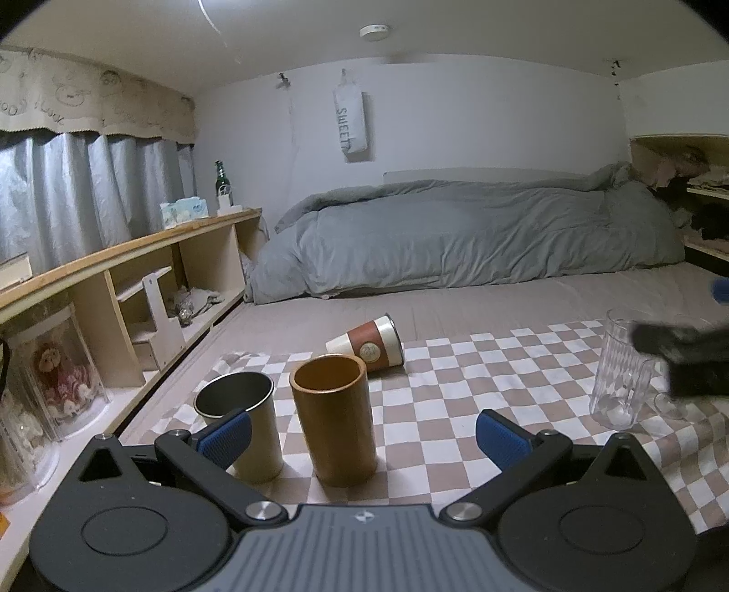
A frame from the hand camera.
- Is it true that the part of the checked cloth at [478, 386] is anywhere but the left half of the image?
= yes
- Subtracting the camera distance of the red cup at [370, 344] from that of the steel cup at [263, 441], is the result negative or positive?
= negative
